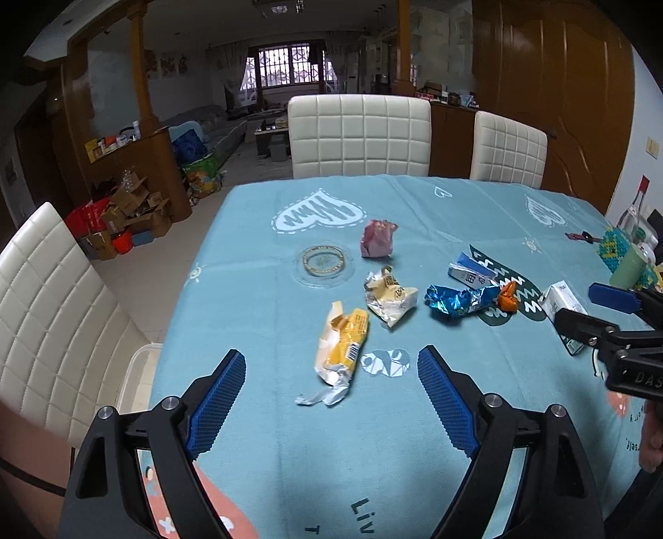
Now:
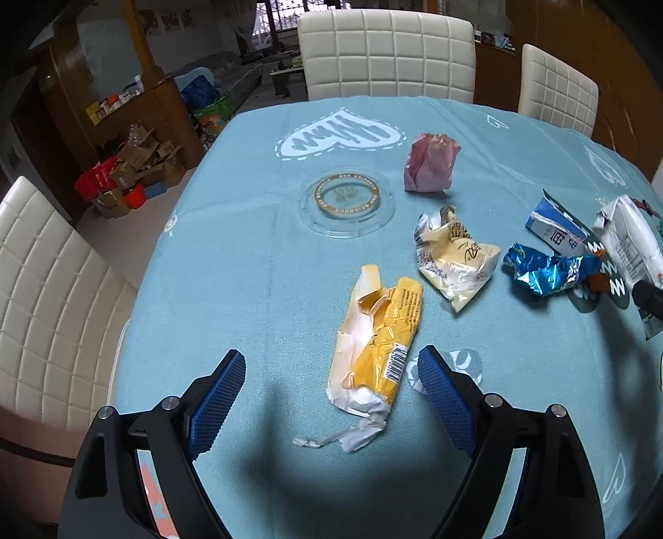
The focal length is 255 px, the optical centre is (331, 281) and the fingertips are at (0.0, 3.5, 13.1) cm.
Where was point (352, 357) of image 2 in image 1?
[328, 351]
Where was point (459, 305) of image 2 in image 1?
[391, 323]
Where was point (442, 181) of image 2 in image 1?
[385, 249]
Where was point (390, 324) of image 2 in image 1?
[348, 332]
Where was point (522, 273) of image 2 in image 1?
[435, 302]
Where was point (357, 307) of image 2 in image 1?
[330, 325]
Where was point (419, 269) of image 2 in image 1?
[367, 305]
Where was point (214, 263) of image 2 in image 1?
[235, 303]
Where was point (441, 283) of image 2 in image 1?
[380, 312]
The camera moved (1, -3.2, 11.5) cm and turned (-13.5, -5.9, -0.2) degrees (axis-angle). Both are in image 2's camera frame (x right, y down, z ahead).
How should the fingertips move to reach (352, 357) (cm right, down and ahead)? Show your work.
Match in image 1: (328, 351)
Lens distortion: small
Corrected for the turn = (328, 351) rotated by (13.5, 5.9, 0.2) degrees = (354, 289)
Parallax in y = 289 - 357 = -68 px
Pixels from centre = 289 - 281 = 8 px
Depth = (focal length · move down - pixels from centre · move ahead) / parallax = (255 · (-3.2) - 8 · 11.5) / (-68) = (-816 - 92) / (-68) = -908 / (-68) = 13.4 cm
Right of the camera = (x - centre x) · depth / focal length = (352 - 331) · 13.4 / 255 = 1.1 cm
Down from the camera = (y - centre y) · depth / focal length = (357 - 281) · 13.4 / 255 = 4.0 cm
From the fingertips = (right, down, depth) - fingertips = (1.1, 4.0, 13.4) - (0.0, 3.5, 13.1) = (1.1, 0.5, 0.3) cm
Is that point where the fingertips would close? yes
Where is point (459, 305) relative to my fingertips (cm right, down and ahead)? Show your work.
Match in image 1: (391, 323)
Lens distortion: small
Corrected for the turn = (391, 323) rotated by (13.5, 5.9, 0.2) degrees = (419, 263)
Parallax in y = 263 - 305 = -42 px
Pixels from centre = 263 - 281 = -18 px
Depth = (focal length · move down - pixels from centre · move ahead) / parallax = (255 · (-3.2) - (-18) · 11.5) / (-42) = (-816 - (-207)) / (-42) = -609 / (-42) = 14.5 cm
Right of the camera ≈ 8.0 cm
Down from the camera ≈ 1.5 cm
From the fingertips = (right, down, depth) - fingertips = (8.0, 1.5, 14.5) - (0.0, 3.5, 13.1) = (8.0, -2.0, 1.4) cm
Is that point where the fingertips would close? no
